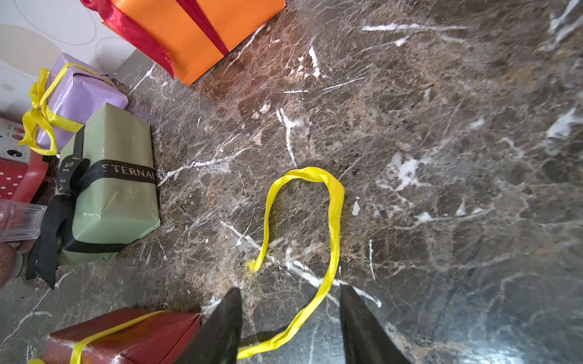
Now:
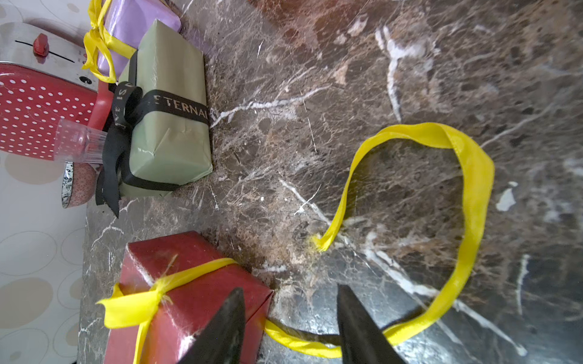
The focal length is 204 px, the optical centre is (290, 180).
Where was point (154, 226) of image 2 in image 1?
[94, 296]
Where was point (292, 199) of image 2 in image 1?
[231, 236]
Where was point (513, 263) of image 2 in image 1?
[365, 246]
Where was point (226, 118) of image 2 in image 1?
[172, 177]
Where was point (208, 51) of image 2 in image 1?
[154, 122]
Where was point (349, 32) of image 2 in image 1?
[260, 111]
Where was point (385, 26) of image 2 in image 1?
[281, 108]
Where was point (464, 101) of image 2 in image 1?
[327, 152]
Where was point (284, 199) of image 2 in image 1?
[225, 237]
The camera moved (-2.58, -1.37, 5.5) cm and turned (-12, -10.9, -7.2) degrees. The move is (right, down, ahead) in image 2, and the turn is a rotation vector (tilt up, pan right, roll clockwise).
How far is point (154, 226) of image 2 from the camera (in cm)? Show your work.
Match in image 1: (94, 296)
Lens distortion: small, but non-square pixels can throw off triangulation
Estimated depth ≈ 33.3 cm
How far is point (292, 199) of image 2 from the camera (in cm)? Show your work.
Match in image 1: (231, 236)
Lens distortion: small
Without the rotation = (231, 236) rotated by (12, 10.9, 7.2) degrees = (269, 186)
Parallax in x = 269 - 292 = -23 px
Pixels from centre = 269 - 290 = -21 px
Depth = (focal length × move right - pixels from centre × move ahead) / parallax = (204 × (-2.58) - (-21) × 5.5) / (-23) = (-526.32 - (-115.5)) / (-23) = -410.82 / (-23) = 17.9 cm
